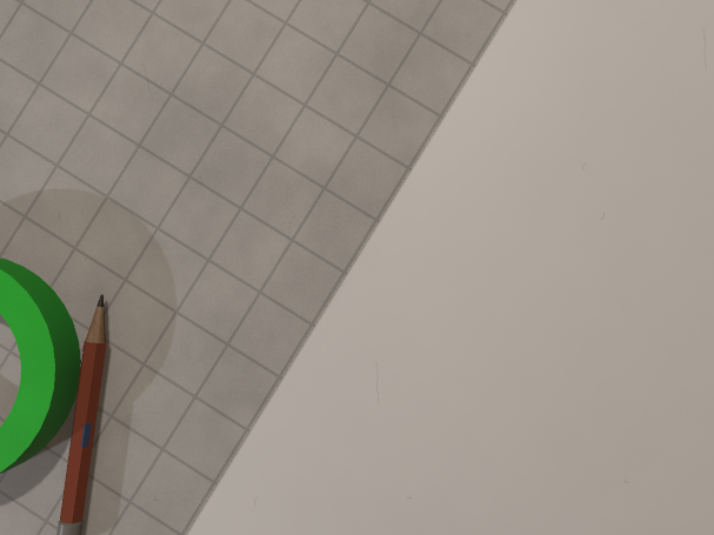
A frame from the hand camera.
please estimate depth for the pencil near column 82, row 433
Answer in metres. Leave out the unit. 0.315
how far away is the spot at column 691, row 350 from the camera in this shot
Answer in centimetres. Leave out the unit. 30.9
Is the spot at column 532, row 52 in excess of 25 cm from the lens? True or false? True
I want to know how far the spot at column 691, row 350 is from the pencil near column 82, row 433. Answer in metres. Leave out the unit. 0.285
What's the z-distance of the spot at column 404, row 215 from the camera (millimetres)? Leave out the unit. 319
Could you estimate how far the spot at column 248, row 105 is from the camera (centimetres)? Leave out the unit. 32.5
